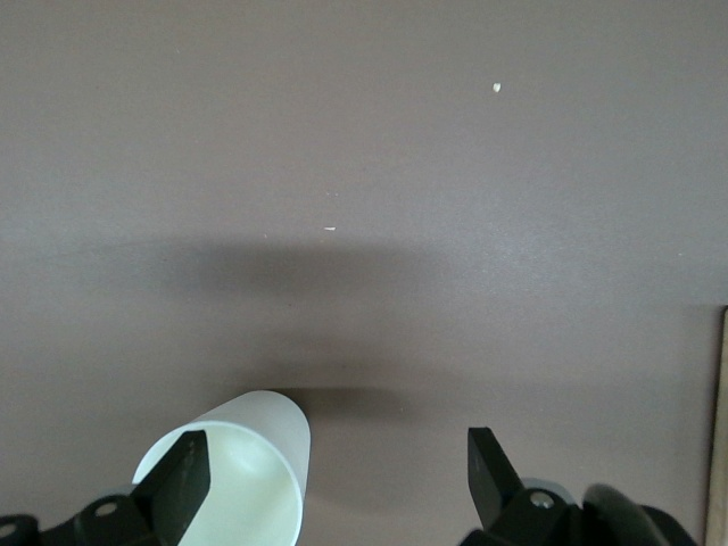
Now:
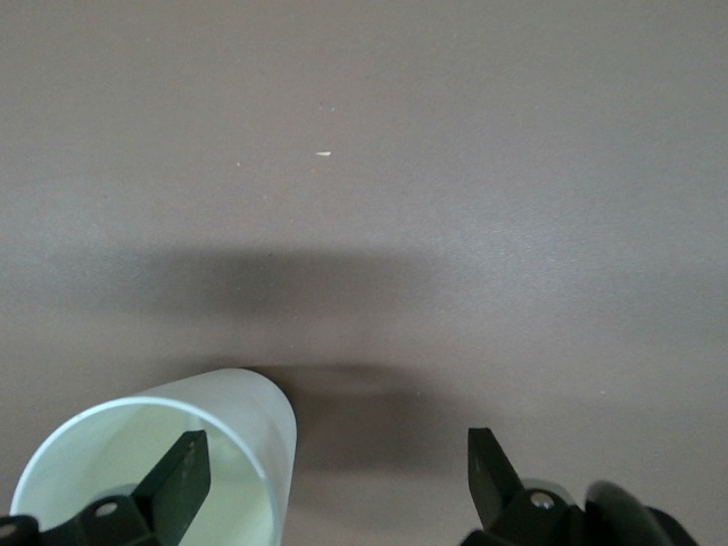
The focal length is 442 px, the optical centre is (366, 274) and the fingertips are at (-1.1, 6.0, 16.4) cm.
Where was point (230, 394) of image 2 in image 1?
[255, 406]
